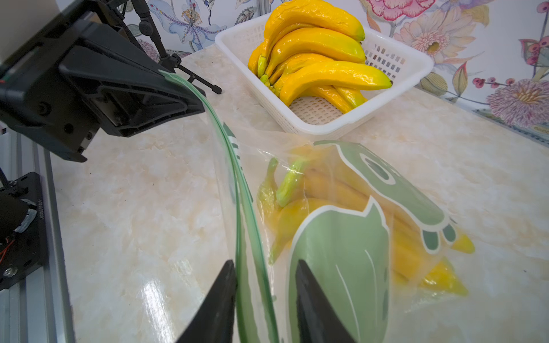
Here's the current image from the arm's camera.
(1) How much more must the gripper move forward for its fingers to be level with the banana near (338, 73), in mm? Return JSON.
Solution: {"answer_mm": 268}
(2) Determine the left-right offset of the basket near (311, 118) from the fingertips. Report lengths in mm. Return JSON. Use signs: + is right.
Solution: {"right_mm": 88}
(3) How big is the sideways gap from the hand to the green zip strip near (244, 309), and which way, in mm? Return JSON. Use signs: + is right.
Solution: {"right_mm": -11}
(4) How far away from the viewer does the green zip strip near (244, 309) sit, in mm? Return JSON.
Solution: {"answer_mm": 87}
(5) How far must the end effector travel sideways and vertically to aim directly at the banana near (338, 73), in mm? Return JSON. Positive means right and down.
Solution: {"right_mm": 108, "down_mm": -72}
